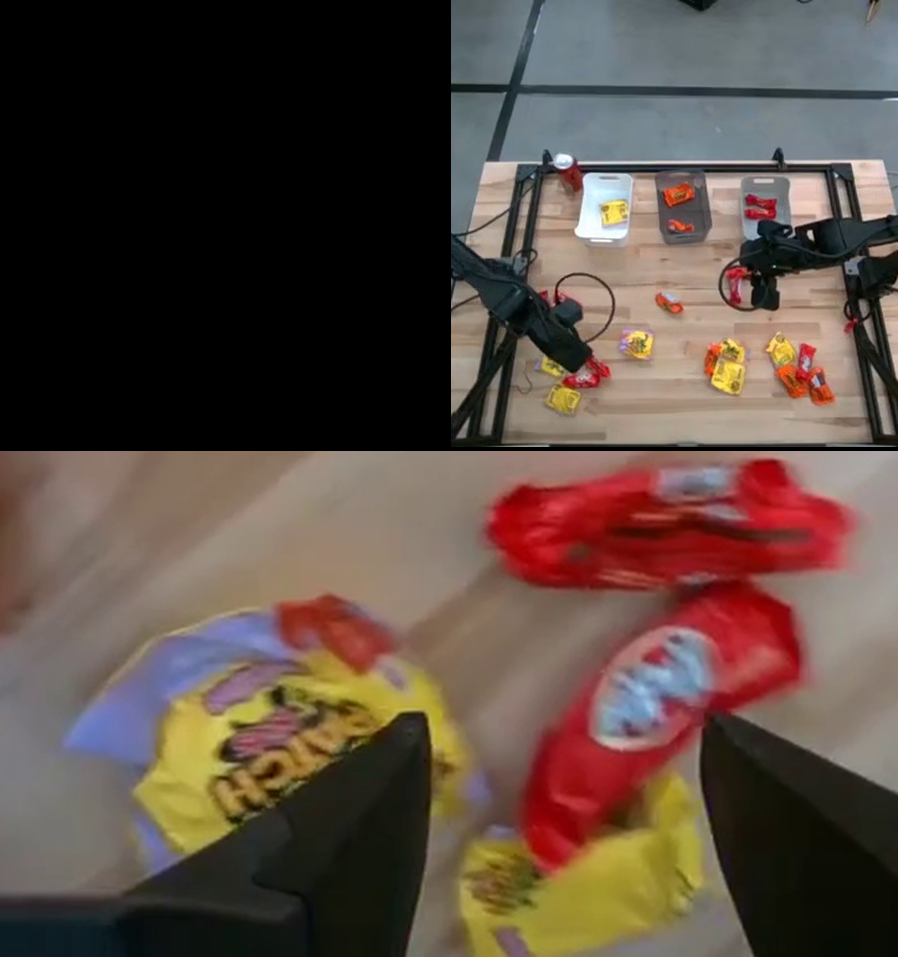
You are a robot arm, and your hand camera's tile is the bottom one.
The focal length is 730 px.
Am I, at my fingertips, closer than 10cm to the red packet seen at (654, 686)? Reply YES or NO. YES.
